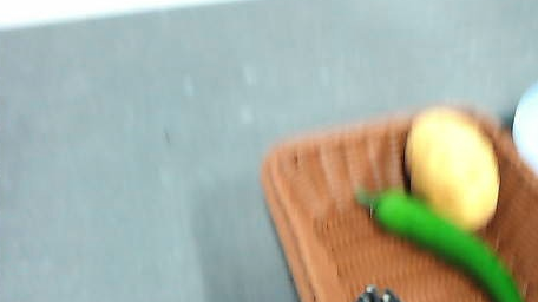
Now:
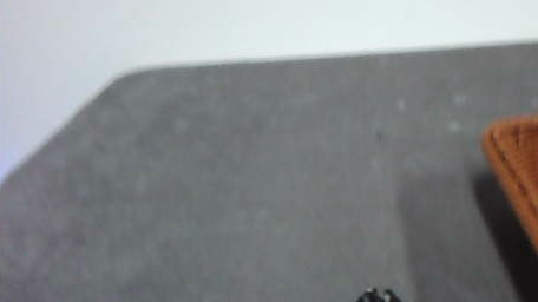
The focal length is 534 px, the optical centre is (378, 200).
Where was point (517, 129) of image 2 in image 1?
[295, 154]
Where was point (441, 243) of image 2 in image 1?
[236, 272]
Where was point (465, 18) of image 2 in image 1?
out of view
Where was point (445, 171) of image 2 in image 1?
[238, 179]
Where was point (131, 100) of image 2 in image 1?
out of view
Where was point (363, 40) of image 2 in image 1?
out of view
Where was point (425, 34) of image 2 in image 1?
out of view
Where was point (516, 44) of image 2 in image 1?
out of view
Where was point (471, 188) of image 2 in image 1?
[263, 198]
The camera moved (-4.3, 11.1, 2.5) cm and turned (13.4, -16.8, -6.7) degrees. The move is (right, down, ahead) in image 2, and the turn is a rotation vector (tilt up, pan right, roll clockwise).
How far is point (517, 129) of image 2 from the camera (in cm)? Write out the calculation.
Same point in image 1: (295, 154)
Lens distortion: small
Corrected for the turn = (295, 154) rotated by (-13.4, 16.8, 6.7) degrees = (452, 280)
Shift in y = 280 - 129 = 151 px
Pixels from centre = 280 - 200 = 80 px
Depth = (focal length * move down - pixels from centre * move ahead) / shift = (534 * 11.1 - 80 * 2.5) / 151 = (5927.4 - 200) / 151 = 5727.4 / 151 = 37.9 cm
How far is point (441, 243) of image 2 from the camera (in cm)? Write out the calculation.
Same point in image 1: (236, 272)
Lens distortion: small
Corrected for the turn = (236, 272) rotated by (-13.4, 16.8, 6.7) degrees = (378, 392)
Shift in y = 392 - 243 = 149 px
Pixels from centre = 392 - 200 = 192 px
Depth = (focal length * move down - pixels from centre * move ahead) / shift = (534 * 11.1 - 192 * 2.5) / 149 = (5927.4 - 480) / 149 = 5447.4 / 149 = 36.6 cm
